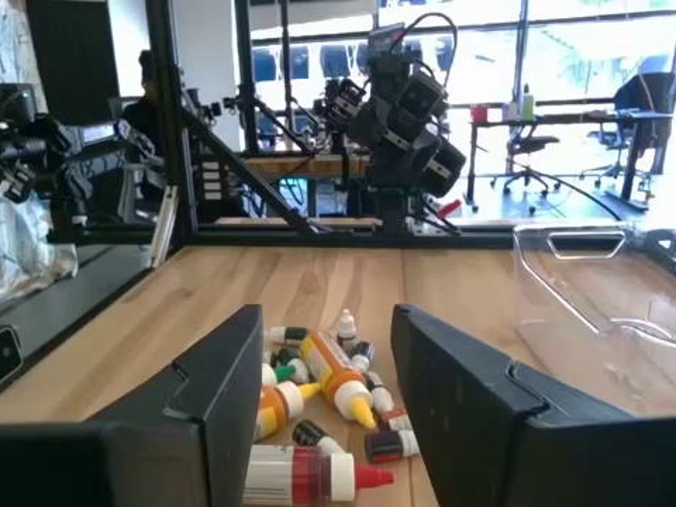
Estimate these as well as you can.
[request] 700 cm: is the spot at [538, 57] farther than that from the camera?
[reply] Nope.
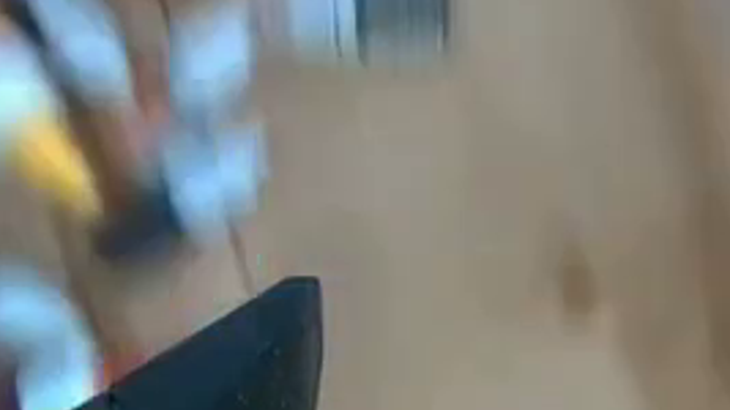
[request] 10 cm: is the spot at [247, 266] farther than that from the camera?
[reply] Yep.
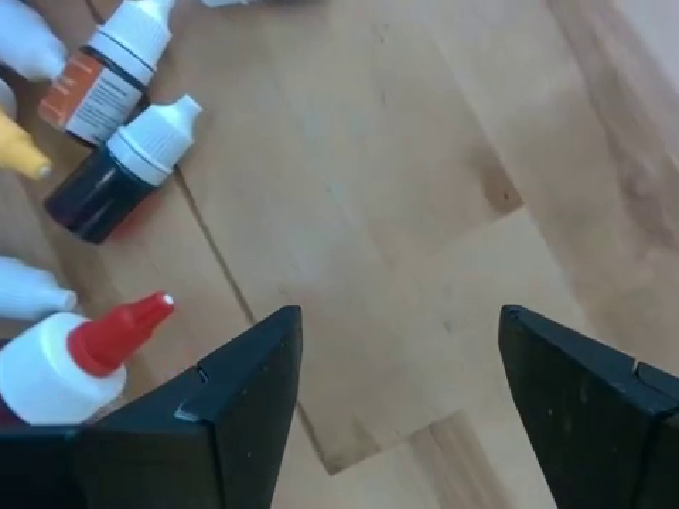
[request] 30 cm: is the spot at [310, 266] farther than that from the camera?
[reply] Nope.
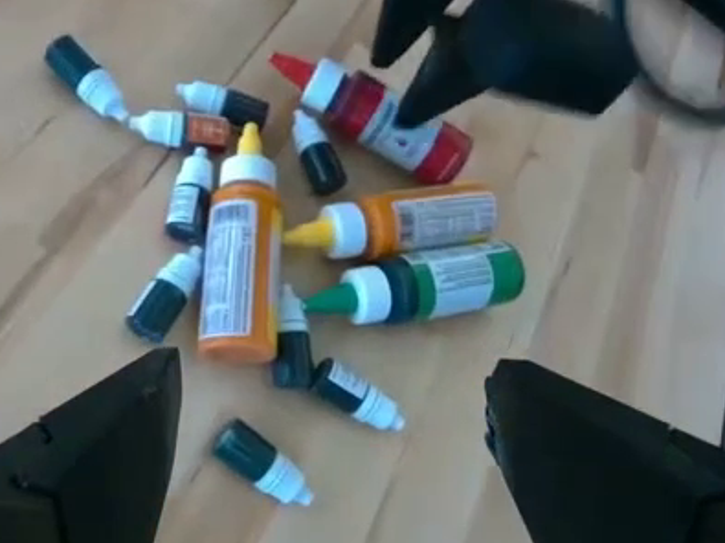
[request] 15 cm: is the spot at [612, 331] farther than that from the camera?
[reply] Yep.
